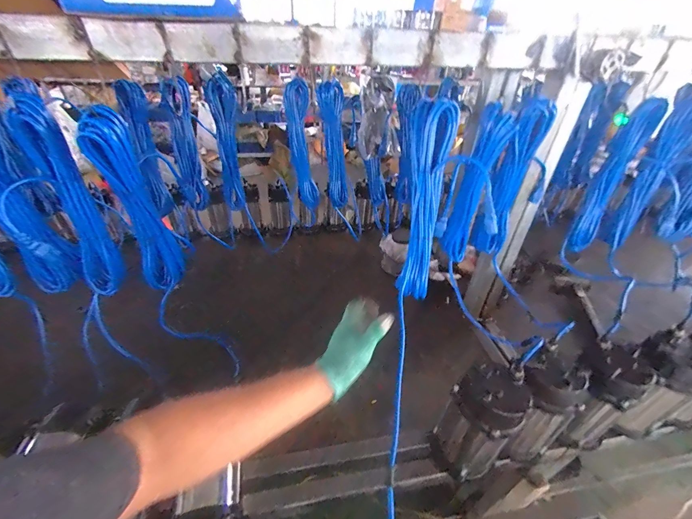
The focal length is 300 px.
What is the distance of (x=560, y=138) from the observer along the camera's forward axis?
26.85 inches

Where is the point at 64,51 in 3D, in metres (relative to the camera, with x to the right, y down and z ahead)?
(-0.412, -0.304, 0.442)

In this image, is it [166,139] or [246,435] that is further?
[166,139]

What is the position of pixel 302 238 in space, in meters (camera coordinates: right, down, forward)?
(-0.205, -0.100, 1.417)

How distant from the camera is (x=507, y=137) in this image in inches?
23.00

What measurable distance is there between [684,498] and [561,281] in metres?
1.083

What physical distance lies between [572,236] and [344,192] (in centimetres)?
64.5

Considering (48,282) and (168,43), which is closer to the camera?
(168,43)

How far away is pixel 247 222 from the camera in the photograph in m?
1.345

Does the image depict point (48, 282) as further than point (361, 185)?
No

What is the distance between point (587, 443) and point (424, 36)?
932mm

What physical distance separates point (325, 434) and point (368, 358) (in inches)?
15.33

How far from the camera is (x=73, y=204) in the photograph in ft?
1.899

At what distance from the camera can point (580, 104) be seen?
25.19 inches

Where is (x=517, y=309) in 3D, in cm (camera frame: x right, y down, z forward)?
(60.0, 17.7, 107.3)

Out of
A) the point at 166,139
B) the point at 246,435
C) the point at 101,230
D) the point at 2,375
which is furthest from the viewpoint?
the point at 2,375

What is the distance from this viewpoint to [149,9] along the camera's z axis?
0.416 metres

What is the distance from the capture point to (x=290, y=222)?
1377 millimetres

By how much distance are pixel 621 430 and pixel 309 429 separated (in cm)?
74.7

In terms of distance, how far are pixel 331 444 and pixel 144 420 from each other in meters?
0.466

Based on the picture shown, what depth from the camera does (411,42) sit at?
52.3cm

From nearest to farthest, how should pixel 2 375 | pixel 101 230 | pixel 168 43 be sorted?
pixel 168 43, pixel 101 230, pixel 2 375

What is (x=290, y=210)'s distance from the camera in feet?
4.435
